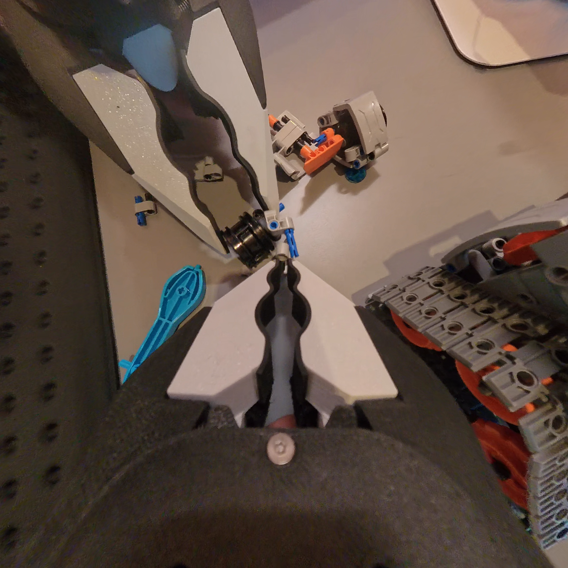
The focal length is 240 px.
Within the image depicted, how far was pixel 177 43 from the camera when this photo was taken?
0.117 meters

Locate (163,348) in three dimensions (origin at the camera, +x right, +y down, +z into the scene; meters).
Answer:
(-0.038, 0.020, 0.076)

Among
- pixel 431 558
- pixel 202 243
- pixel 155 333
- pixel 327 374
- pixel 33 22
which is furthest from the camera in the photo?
pixel 202 243

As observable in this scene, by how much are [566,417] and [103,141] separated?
0.209m

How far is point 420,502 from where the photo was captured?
0.139ft

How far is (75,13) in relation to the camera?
92mm

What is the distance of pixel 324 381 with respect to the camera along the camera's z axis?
6.7cm

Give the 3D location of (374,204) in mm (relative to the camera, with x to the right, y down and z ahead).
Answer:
(70, -61, 183)

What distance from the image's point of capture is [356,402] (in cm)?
6.2

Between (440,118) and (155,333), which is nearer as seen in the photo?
(155,333)

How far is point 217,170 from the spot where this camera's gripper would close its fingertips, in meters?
0.094

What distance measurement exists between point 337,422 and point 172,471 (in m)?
0.036

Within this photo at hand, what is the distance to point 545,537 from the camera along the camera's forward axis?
0.302 ft

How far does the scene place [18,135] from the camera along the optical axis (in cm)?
18.4

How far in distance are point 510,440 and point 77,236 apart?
0.279 m

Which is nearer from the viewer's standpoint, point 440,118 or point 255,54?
point 255,54

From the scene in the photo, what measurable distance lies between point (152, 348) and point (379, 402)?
0.139 metres

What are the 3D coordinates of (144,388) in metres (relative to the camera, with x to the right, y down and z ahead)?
(-0.038, 0.028, 0.065)

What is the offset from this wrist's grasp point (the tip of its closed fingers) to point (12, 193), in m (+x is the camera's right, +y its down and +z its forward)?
(-0.195, -0.050, 0.019)

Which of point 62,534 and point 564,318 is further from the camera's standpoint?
point 564,318

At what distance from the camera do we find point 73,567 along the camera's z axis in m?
0.036

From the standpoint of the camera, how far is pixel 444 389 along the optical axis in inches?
2.57

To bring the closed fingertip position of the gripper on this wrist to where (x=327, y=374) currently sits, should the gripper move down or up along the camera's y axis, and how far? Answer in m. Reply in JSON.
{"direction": "down", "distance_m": 0.041}

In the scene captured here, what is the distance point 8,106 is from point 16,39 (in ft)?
0.526

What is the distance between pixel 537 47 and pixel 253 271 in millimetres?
315

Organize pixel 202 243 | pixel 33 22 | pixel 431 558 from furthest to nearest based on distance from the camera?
pixel 202 243 → pixel 33 22 → pixel 431 558

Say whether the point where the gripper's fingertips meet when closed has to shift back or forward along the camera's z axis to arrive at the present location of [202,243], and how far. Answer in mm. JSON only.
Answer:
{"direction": "forward", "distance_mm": 27}
